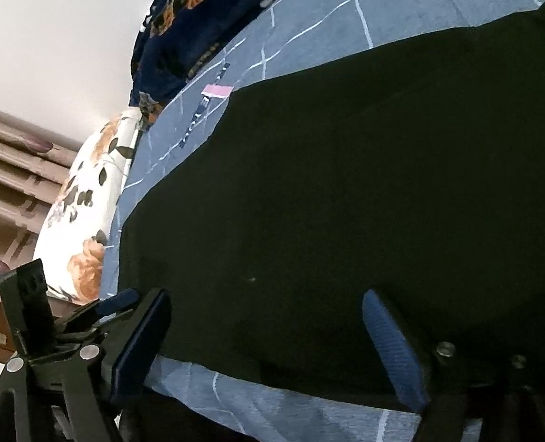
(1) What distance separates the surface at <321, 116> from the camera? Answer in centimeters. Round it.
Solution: The surface at <321, 116> sits about 17cm away.
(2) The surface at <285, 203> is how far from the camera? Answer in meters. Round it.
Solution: Maybe 0.17m.
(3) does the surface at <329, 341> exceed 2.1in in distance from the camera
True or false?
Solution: true
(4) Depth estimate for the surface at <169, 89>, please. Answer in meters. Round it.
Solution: Its depth is about 0.53m.
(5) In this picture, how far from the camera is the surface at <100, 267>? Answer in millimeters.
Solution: I'd estimate 645mm.
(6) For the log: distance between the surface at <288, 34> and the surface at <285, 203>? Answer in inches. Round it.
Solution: They're about 8in apart.
